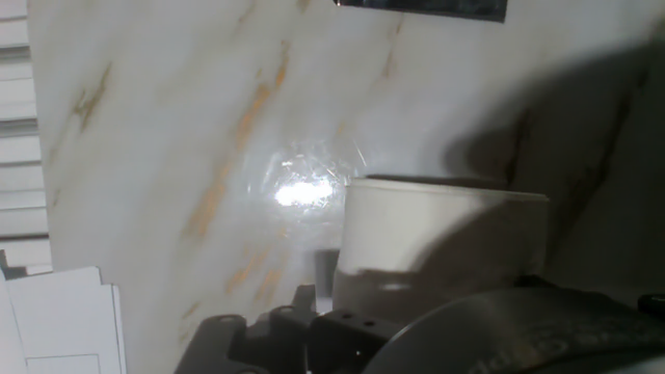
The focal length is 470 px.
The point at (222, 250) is 0 centimeters above the table.
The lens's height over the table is 28 centimeters.
